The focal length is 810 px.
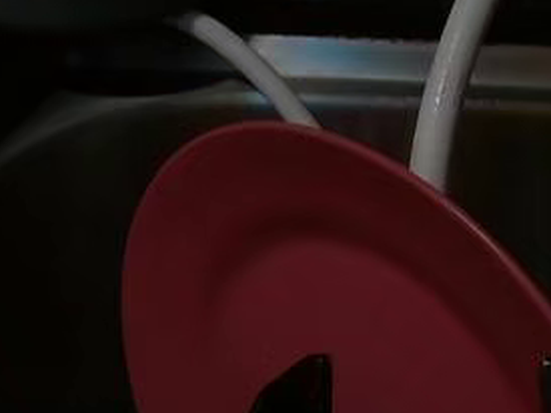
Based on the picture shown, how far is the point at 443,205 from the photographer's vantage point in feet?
0.519

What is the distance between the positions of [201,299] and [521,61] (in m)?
0.163

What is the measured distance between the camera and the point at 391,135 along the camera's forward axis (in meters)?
0.330

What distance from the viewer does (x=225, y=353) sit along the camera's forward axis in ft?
0.876

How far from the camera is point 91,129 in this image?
32.9 centimetres

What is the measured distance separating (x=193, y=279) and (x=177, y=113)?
9.8 cm

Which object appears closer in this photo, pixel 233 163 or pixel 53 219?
pixel 233 163

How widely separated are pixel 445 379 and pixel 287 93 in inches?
6.23

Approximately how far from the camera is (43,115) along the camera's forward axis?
13.03 inches

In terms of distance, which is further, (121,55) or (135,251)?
(121,55)

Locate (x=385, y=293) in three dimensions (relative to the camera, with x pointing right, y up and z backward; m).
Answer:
(0.028, -0.023, -0.208)

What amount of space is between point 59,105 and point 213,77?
0.062 metres

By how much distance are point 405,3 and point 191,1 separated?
8.8 cm

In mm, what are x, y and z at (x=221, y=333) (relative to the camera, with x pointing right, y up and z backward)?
(-17, -42, -266)

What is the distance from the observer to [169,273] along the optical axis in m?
0.268

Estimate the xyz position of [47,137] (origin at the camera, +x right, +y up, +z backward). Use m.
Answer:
(-0.086, 0.025, -0.321)

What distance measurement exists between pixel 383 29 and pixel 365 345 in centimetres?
16.2

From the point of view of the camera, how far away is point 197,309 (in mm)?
269

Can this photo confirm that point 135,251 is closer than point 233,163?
No

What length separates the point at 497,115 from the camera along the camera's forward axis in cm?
32.3

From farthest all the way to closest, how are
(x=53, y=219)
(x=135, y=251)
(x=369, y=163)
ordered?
(x=53, y=219) > (x=135, y=251) > (x=369, y=163)

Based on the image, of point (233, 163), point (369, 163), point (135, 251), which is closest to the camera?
point (369, 163)

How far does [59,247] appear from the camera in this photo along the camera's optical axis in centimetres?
31.7
